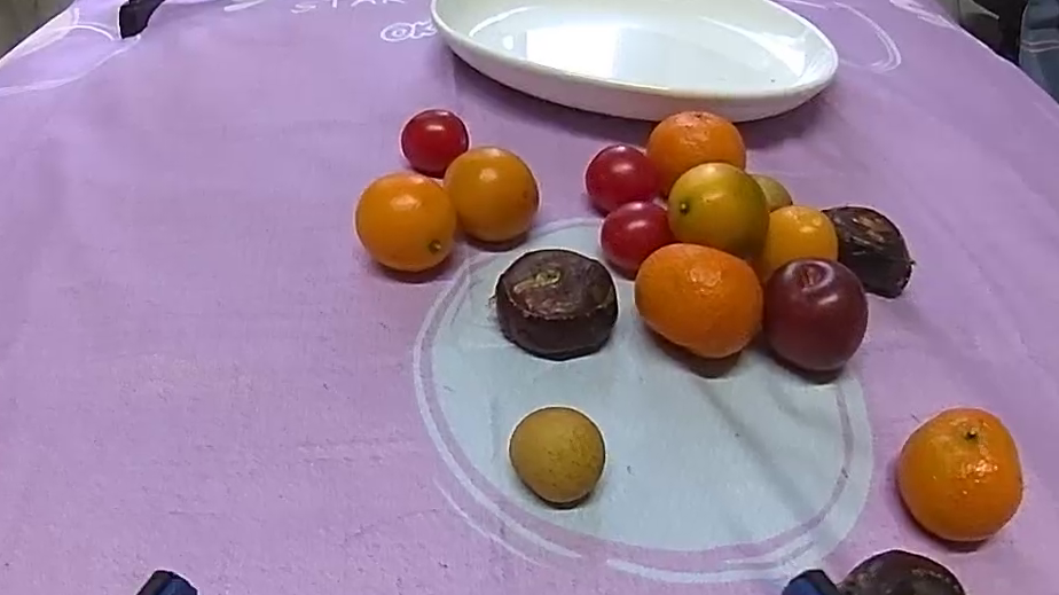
The small yellow fruit at (557, 448) has a width of 0.03 m.
Judging by eye, the small yellow fruit at (557, 448) is 0.19 m from the camera.
Measured in 3D, the distance from the white oval plate at (589, 34) to the small yellow fruit at (557, 448) is 0.35 m.
